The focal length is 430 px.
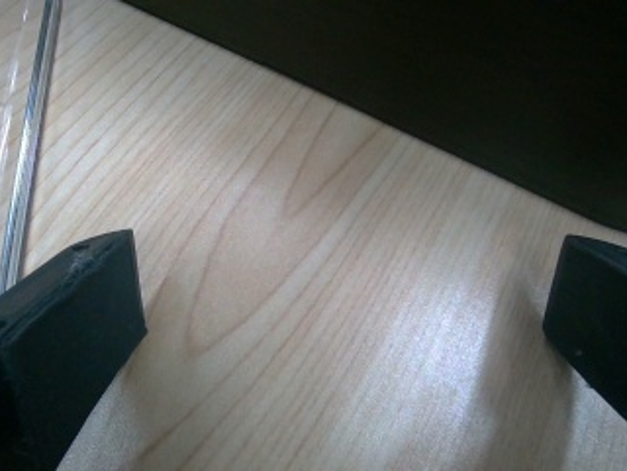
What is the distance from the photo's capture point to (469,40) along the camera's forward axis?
8.6 cm

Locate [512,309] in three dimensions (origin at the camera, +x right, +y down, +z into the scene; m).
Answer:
(0.045, 0.017, 0.098)

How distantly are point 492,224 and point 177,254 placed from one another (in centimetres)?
7.8

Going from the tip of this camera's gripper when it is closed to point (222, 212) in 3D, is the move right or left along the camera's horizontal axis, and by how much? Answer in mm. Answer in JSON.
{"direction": "left", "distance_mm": 30}

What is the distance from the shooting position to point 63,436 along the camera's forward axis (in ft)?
0.20

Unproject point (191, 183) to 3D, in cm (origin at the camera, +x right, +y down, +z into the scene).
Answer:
(-3.2, -1.4, 11.0)

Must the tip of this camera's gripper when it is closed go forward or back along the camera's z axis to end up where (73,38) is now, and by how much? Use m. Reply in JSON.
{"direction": "forward", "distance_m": 0.018}

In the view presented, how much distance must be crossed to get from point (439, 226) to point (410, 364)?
35mm

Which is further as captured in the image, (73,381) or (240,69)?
(240,69)

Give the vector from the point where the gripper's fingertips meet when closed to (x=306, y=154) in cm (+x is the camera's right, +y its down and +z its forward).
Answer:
(-0.9, -2.9, 0.1)

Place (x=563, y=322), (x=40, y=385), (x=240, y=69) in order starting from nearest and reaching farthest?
(x=40, y=385), (x=563, y=322), (x=240, y=69)

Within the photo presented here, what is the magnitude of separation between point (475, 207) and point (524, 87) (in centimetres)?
3.1

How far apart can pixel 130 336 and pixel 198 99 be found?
0.07 metres

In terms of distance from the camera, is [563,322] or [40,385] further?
[563,322]

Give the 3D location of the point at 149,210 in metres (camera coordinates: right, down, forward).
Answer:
(-0.041, -0.006, 0.106)

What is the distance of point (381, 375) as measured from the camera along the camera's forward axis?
9.1 cm

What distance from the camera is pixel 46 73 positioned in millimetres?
125

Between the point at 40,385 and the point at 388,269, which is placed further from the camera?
the point at 388,269

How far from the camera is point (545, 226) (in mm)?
107

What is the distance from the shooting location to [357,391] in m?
0.09

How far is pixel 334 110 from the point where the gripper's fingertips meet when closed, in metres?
0.04

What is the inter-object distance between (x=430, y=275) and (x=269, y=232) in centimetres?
4.0

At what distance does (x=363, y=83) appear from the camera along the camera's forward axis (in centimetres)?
11.0

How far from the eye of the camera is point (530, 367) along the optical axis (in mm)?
93

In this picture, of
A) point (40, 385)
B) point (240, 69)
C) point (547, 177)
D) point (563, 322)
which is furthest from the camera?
point (240, 69)

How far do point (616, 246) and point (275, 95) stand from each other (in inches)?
3.57

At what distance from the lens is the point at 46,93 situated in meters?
0.12
